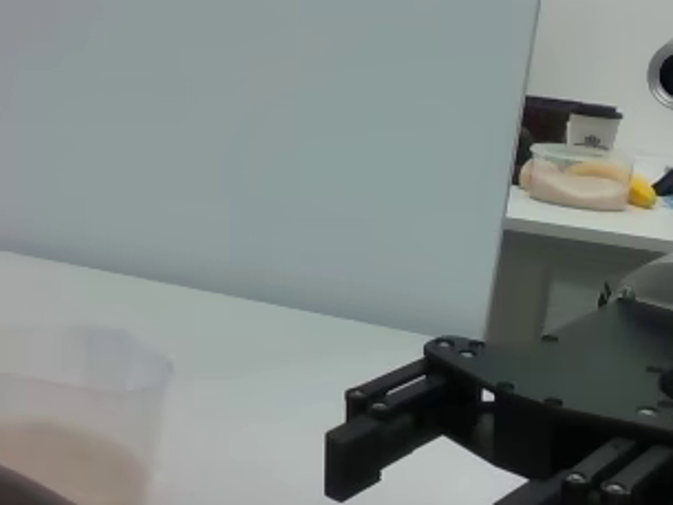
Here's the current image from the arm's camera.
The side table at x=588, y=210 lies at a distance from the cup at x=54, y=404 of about 1615 mm.
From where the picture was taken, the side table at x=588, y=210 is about 1958 mm away.
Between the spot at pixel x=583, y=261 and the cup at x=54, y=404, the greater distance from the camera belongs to the spot at pixel x=583, y=261.
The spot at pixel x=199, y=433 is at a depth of 602 mm.
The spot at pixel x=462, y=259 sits 835 mm from the camera.
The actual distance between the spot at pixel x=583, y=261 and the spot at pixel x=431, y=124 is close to 1119 mm.
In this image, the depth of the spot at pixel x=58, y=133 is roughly 889 mm.
